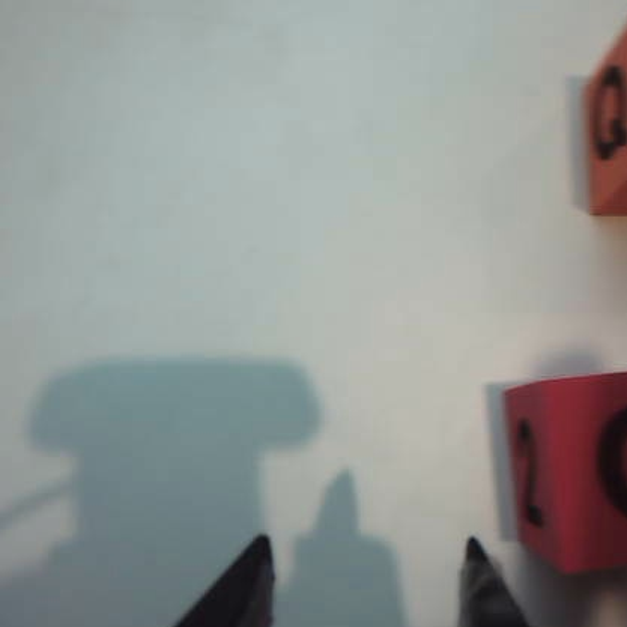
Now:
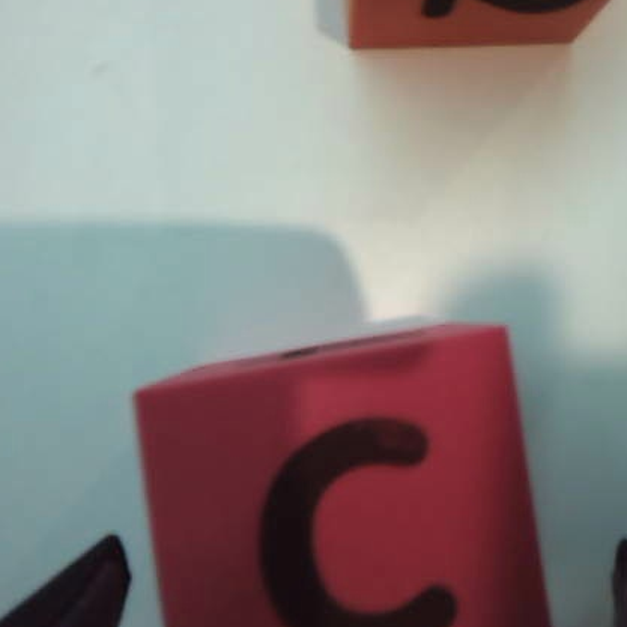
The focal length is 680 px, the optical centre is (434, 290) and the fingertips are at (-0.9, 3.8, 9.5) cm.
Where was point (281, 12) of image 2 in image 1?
[551, 194]
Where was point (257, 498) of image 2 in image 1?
[594, 437]
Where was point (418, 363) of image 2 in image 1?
out of view
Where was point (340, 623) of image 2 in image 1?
out of view
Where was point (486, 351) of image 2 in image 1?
out of view
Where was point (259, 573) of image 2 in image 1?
[596, 472]
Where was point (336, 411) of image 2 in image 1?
out of view
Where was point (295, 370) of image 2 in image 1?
[608, 377]
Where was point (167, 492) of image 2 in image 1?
[549, 429]
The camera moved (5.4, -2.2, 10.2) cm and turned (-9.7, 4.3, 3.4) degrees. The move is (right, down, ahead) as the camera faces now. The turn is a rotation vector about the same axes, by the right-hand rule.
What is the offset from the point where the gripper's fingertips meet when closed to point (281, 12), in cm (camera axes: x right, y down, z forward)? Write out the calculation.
Same point in image 1: (551, 194)
Lens distortion: small
With the camera's turn undone = (551, 194) rotated by (9.7, -4.3, -3.4) degrees = (493, 69)
Shift in x = 493 - 281 = 212 px
Pixels from centre = 493 - 434 = 59 px
Depth = (focal length * move right - pixels from centre * move ahead) / shift = (680 * 5.4 - 59 * 10.2) / 212 = (3672 - 601.8) / 212 = 3070.2 / 212 = 14.5 cm
Right of the camera = (x - centre x) * depth / focal length = (281 - 434) * 14.5 / 680 = -3.3 cm
Down from the camera = (y - centre y) * depth / focal length = (12 - 290) * 14.5 / 680 = -5.9 cm
From the fingertips = (right, down, depth) - fingertips = (-3.3, -5.9, 14.5) - (-0.9, 3.8, 9.5) = (-2.4, -9.7, 5.0) cm
Is that point where the fingertips would close? no
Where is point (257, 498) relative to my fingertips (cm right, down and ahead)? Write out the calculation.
Same point in image 1: (594, 437)
Lens distortion: small
With the camera's turn undone = (594, 437) rotated by (9.7, -4.3, -3.4) degrees = (543, 311)
Shift in x = 543 - 257 = 286 px
Pixels from centre = 543 - 434 = 109 px
Depth = (focal length * move right - pixels from centre * move ahead) / shift = (680 * 5.4 - 109 * 10.2) / 286 = (3672 - 1111.8) / 286 = 2560.2 / 286 = 9.0 cm
Right of the camera = (x - centre x) * depth / focal length = (257 - 434) * 9.0 / 680 = -2.3 cm
Down from the camera = (y - centre y) * depth / focal length = (498 - 290) * 9.0 / 680 = 2.8 cm
From the fingertips = (right, down, depth) - fingertips = (-2.3, 2.8, 9.0) - (-0.9, 3.8, 9.5) = (-1.4, -1.0, -0.5) cm
Is that point where the fingertips would close? maybe
